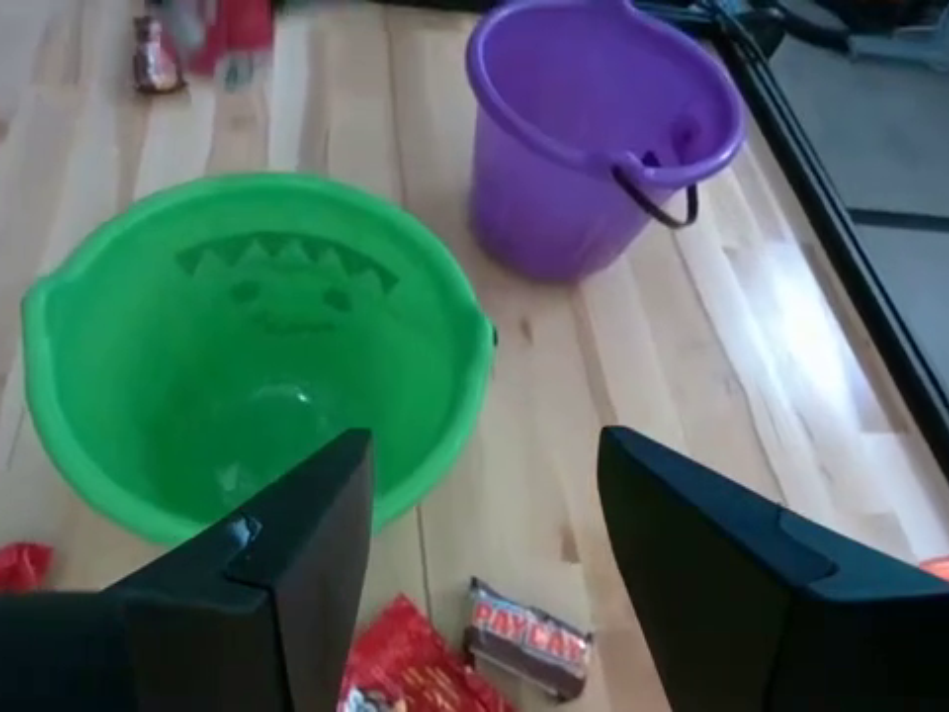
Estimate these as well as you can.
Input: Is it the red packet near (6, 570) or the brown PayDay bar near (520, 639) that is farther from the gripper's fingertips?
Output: the red packet
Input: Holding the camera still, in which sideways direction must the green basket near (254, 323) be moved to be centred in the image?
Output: right
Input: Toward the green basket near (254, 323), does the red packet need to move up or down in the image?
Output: up
